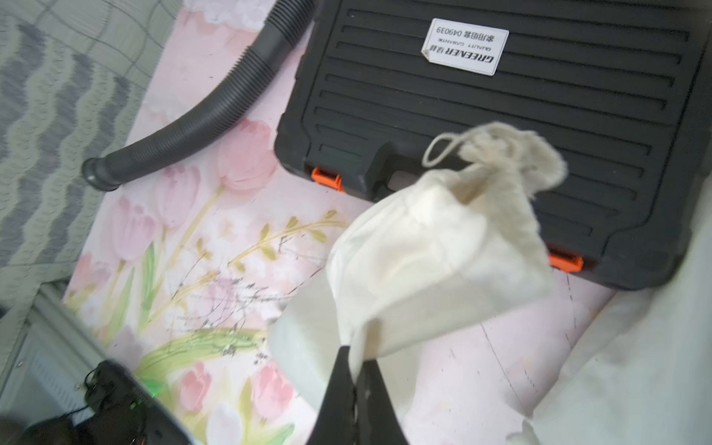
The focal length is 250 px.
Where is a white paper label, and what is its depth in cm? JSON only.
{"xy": [465, 47], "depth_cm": 23.1}
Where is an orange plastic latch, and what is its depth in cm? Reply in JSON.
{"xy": [320, 178], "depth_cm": 27.2}
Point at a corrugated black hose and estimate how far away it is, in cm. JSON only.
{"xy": [201, 125], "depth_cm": 35.5}
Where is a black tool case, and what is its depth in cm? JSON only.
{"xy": [602, 79], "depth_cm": 20.2}
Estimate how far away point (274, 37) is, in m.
0.336
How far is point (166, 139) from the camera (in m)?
0.365
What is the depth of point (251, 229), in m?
0.364
